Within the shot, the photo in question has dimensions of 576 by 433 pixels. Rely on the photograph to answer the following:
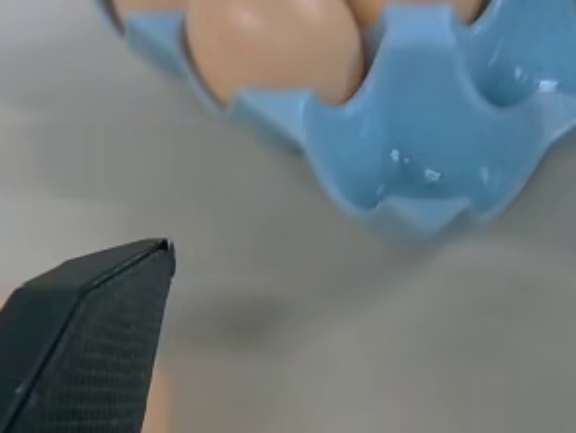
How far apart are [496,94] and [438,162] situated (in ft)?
0.109

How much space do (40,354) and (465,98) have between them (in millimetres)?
129

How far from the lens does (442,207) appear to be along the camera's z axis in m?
0.163

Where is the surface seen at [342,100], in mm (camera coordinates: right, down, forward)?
(13, -27, 180)

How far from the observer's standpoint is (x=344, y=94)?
17.9cm

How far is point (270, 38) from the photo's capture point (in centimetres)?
17.1

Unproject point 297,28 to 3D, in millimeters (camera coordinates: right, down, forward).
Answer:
(2, -42, 171)

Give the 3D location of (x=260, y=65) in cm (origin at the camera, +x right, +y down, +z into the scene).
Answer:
(-0.6, -3.3, 17.2)

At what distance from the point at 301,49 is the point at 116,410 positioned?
4.21 inches

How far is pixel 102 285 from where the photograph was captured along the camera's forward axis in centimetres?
8.2

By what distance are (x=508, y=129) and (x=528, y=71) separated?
0.041 m

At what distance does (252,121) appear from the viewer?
173 mm

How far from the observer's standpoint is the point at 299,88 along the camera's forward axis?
0.172m

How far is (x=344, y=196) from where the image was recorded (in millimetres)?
167

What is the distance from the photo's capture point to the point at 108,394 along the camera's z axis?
0.268ft

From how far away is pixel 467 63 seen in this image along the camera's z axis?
18.7 cm
